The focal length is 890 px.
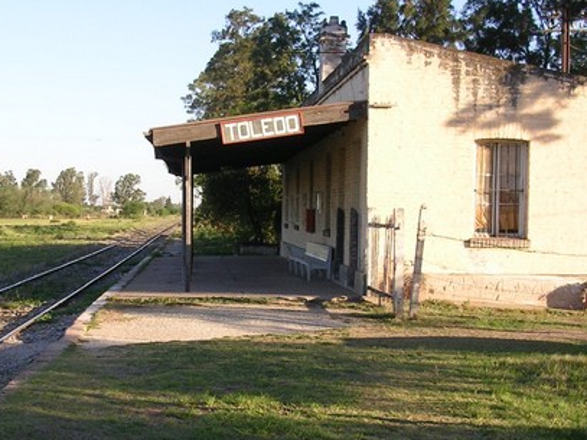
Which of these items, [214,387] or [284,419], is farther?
[214,387]

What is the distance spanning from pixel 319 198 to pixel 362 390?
15.6 meters

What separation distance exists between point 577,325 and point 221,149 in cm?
998

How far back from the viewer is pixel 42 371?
954cm

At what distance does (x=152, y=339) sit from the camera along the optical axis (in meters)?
12.2

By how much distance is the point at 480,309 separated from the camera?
54.2ft

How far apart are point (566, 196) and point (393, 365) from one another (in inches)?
366

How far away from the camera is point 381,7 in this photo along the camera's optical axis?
143ft

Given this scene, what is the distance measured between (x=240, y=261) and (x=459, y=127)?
14525mm

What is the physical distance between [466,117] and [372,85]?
1.93 m

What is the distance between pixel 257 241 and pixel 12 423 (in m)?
30.5

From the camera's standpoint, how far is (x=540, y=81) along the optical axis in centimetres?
1785

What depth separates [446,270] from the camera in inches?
689

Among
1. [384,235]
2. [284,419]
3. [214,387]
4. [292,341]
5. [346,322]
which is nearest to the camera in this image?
[284,419]

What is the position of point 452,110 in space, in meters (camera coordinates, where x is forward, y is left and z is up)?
(17.56, -3.02, 2.08)

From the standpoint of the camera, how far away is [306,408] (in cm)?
753

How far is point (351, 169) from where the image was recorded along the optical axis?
19549 millimetres

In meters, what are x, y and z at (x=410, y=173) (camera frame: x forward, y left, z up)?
(17.42, -2.22, 0.87)

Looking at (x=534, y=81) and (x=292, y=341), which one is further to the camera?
(x=534, y=81)

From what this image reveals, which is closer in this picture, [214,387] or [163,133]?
[214,387]

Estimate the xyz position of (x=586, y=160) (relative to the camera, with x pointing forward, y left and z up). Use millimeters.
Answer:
(17919, -5654, 1125)

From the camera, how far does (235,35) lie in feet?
152

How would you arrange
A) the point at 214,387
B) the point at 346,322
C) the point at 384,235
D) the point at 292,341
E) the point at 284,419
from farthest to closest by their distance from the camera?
the point at 384,235 > the point at 346,322 > the point at 292,341 > the point at 214,387 > the point at 284,419
